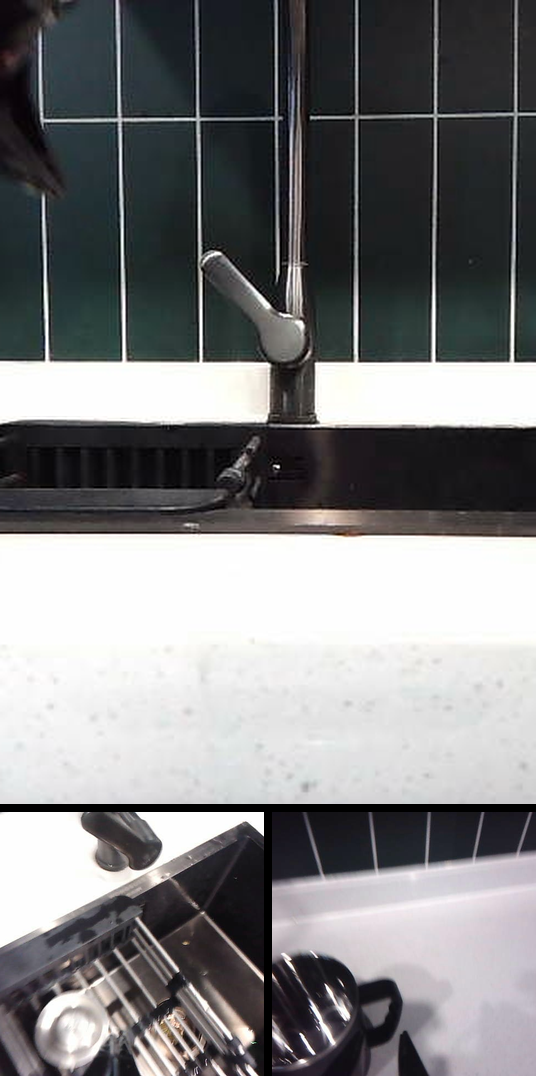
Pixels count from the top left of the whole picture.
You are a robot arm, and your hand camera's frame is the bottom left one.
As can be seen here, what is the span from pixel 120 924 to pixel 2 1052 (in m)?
0.183

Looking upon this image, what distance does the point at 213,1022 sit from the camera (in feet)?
0.933

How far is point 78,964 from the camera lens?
33.5cm

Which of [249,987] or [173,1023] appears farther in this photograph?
[249,987]

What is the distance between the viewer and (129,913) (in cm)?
31.3

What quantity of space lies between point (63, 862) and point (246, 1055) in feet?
1.071

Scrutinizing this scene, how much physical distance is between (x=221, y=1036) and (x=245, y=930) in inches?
11.06

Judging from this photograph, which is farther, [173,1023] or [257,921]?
[257,921]

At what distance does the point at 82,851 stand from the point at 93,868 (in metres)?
0.032

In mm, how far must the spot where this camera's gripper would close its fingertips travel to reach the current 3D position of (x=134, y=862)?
206

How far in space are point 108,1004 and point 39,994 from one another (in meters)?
0.166

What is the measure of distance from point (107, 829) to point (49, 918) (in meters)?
0.145

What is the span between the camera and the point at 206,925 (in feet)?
1.823

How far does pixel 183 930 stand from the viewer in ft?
1.794

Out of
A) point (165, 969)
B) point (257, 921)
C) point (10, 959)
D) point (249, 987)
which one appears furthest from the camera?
point (249, 987)

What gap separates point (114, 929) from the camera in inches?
12.11

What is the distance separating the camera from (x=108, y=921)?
0.305 meters

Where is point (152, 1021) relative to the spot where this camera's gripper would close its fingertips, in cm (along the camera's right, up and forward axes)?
(3.2, -6.6, 23.7)

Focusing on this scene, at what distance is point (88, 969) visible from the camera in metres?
0.359

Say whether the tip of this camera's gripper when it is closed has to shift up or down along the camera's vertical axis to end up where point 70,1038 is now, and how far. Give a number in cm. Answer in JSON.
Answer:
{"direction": "down", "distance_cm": 7.5}

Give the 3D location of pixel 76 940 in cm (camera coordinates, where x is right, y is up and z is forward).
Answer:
(-6.4, 0.4, 29.2)

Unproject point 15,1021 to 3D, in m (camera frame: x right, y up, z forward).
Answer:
(-0.140, -0.094, 0.309)

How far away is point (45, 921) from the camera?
306mm

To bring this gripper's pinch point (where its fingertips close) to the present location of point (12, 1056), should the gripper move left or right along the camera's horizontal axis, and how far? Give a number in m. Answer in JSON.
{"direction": "left", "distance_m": 0.111}

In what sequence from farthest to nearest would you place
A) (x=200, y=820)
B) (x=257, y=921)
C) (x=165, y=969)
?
(x=257, y=921) > (x=200, y=820) > (x=165, y=969)

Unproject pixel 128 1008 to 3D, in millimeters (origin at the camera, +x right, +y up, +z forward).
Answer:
(-5, -87, 340)

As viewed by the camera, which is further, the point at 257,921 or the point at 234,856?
the point at 257,921
